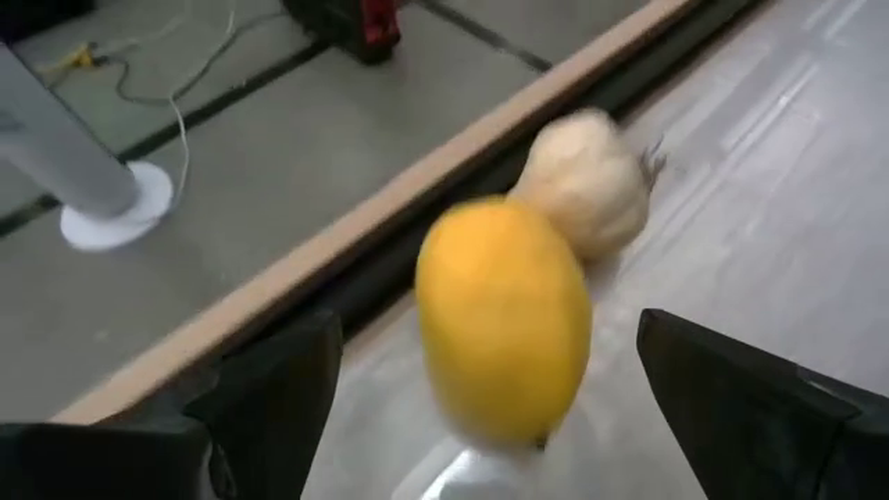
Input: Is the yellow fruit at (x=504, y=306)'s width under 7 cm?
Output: yep
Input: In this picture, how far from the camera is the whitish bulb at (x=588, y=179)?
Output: around 13.1 cm
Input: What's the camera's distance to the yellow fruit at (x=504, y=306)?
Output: around 10.6 cm
